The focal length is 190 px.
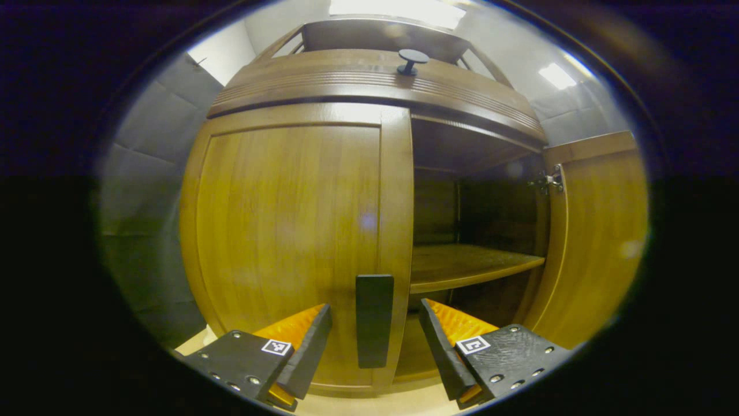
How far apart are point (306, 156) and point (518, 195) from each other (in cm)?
41.5

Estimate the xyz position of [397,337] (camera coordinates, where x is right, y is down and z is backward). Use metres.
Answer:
(0.036, 0.170, -0.171)

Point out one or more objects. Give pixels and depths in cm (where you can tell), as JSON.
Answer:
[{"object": "black knob", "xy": [412, 59]}, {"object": "shelf", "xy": [473, 263], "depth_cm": 26.7}]

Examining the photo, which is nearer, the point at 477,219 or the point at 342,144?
the point at 342,144

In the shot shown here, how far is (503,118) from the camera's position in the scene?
0.201 meters

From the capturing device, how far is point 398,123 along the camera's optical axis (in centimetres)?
17.7

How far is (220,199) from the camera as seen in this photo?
0.486 ft

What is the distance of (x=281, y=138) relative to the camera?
0.517 feet

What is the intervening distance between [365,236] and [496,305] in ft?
1.367

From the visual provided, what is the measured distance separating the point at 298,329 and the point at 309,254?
81 mm

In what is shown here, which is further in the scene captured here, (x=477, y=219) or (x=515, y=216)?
(x=477, y=219)

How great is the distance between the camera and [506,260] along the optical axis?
25.3 cm

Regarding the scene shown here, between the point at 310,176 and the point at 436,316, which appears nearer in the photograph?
the point at 436,316

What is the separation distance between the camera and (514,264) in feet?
0.707

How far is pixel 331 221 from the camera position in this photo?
0.166 metres

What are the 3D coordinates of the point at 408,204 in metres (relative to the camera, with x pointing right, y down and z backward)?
(0.040, -0.008, -0.176)

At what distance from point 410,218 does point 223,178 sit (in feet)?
0.656

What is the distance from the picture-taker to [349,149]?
169 mm
